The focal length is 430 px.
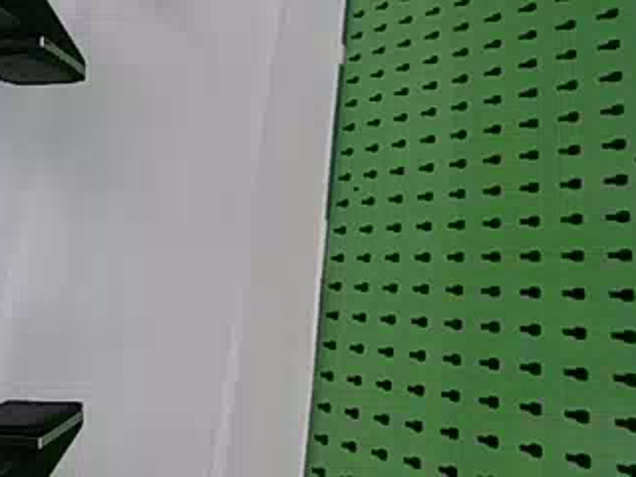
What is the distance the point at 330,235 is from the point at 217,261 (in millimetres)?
274

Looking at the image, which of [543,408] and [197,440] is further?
[543,408]

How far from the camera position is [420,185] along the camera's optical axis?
70.7cm

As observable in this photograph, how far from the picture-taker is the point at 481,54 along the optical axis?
0.708 m

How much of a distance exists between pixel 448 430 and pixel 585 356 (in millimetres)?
200

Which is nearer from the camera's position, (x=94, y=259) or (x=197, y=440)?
(x=94, y=259)

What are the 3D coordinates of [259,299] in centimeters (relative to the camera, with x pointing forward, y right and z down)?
(60.6, -8.4, 8.6)

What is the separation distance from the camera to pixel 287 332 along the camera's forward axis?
658mm

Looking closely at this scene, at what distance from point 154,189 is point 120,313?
0.137 m

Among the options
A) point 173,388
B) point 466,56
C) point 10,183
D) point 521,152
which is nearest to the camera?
point 10,183

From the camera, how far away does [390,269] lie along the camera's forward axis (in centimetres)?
69.6

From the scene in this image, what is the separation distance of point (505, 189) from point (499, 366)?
25.0cm

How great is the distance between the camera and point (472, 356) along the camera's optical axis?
603 mm

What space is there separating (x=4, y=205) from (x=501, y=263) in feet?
1.935

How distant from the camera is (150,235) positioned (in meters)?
0.455

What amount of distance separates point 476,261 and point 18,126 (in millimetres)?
576

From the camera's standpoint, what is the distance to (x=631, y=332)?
1.754 feet

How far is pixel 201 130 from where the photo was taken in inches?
20.65

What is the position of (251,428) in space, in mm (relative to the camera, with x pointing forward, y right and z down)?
(578, -92, 260)

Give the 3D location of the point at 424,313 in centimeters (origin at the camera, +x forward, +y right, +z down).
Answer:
(65.2, 15.8, 11.2)

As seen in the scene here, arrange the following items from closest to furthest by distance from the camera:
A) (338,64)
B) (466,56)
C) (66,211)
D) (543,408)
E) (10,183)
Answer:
(10,183), (66,211), (543,408), (466,56), (338,64)

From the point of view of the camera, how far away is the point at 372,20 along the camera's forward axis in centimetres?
83.9
